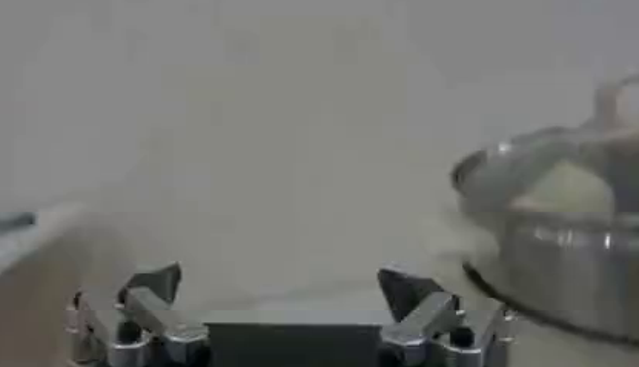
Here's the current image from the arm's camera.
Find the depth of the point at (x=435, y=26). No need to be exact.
Roughly 69 centimeters from the viewpoint.
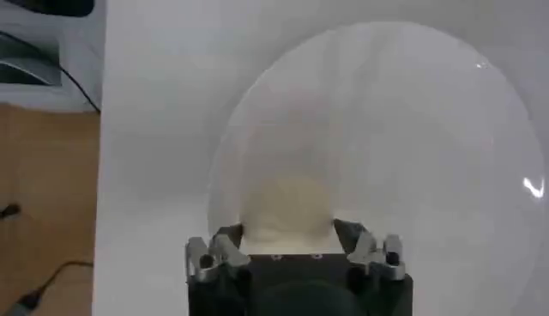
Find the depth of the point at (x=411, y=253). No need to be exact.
Roughly 26 centimeters from the viewpoint.
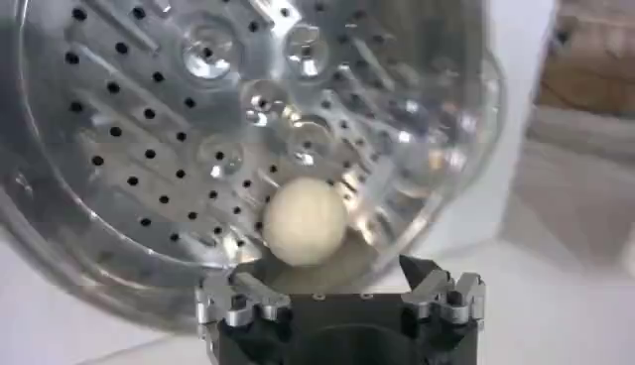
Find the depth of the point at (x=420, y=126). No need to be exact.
Roughly 28 centimeters from the viewpoint.
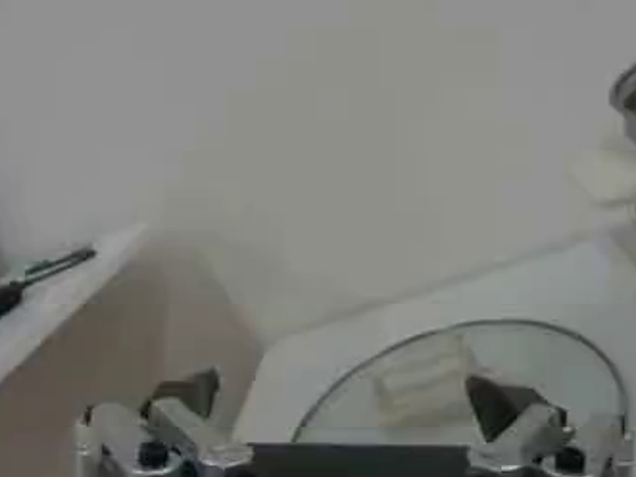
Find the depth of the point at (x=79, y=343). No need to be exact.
Roughly 87 centimeters from the viewpoint.
